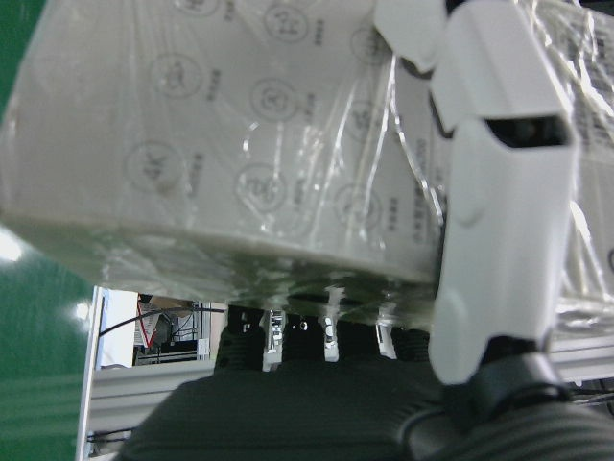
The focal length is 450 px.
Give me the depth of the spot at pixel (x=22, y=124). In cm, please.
Approximately 9.8 cm.
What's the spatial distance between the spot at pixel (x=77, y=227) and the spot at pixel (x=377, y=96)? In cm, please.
Approximately 7.4 cm.
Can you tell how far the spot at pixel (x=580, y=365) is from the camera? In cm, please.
Approximately 50.1 cm.
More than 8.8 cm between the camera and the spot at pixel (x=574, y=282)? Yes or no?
Yes.
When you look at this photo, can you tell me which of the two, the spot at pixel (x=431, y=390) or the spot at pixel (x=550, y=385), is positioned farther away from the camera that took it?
The spot at pixel (x=431, y=390).
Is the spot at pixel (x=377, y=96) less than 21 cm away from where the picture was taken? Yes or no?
Yes.
